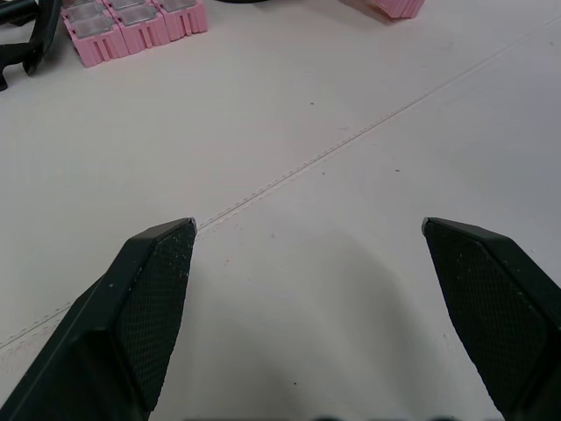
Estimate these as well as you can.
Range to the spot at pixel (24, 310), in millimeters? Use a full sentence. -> The range from the camera to the spot at pixel (24, 310) is 124 mm.
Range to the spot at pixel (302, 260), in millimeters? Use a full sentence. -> The range from the camera to the spot at pixel (302, 260) is 134 mm.
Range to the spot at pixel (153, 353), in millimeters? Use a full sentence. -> The range from the camera to the spot at pixel (153, 353) is 71 mm.
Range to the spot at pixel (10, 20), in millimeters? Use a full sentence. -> The range from the camera to the spot at pixel (10, 20) is 248 mm.
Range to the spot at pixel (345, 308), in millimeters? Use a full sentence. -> The range from the camera to the spot at pixel (345, 308) is 122 mm.
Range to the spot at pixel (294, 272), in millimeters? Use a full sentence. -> The range from the camera to the spot at pixel (294, 272) is 131 mm.
